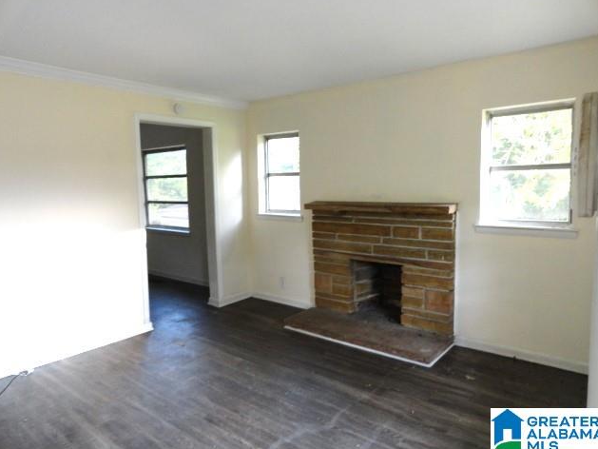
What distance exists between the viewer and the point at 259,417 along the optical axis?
2.61m

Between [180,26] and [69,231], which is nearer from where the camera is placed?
[180,26]

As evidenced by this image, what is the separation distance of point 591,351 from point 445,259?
82.7 inches

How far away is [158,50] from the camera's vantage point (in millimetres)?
2973

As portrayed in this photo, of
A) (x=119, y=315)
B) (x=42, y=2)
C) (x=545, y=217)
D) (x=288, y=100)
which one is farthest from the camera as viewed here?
(x=288, y=100)

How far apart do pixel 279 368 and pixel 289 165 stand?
244 cm

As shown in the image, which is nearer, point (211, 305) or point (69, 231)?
point (69, 231)

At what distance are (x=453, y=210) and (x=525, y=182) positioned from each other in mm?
590

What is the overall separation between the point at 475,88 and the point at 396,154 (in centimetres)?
86

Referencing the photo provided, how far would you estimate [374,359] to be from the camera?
340 centimetres

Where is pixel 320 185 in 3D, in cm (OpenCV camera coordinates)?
(24, -42, 446)

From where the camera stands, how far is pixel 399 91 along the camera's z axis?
12.4ft

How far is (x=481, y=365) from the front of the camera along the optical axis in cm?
322

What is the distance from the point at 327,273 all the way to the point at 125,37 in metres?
2.83

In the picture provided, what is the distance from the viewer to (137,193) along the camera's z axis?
398 cm

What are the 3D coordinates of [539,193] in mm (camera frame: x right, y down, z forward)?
(1890, -243, 3227)

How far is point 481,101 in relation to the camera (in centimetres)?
332

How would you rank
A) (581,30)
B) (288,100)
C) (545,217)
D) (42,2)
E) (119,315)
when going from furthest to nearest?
(288,100), (119,315), (545,217), (581,30), (42,2)

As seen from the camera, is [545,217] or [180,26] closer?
[180,26]

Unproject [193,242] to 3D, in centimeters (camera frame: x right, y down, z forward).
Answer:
(-150, 25, 584)

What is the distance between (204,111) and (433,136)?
2477 mm

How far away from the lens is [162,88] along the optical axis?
13.4 ft

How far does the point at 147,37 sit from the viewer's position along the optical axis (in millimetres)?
2704
